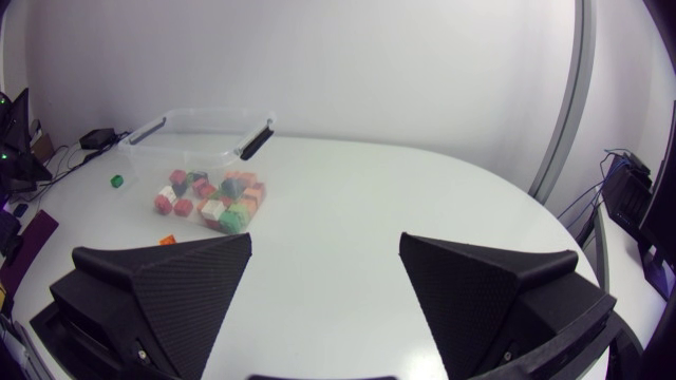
Q: I'd like the distance from the camera to the container. It may not be in the frame, in which case answer "absent".
A: About 45.6 centimeters
Q: Which is closer: point (x=406, y=200), point (x=407, y=327)?
A: Point (x=407, y=327)
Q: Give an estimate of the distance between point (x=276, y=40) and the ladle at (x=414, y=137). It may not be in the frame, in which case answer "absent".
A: absent
Q: Need depth of point (x=524, y=231) from the camera.
A: About 40.6 centimeters
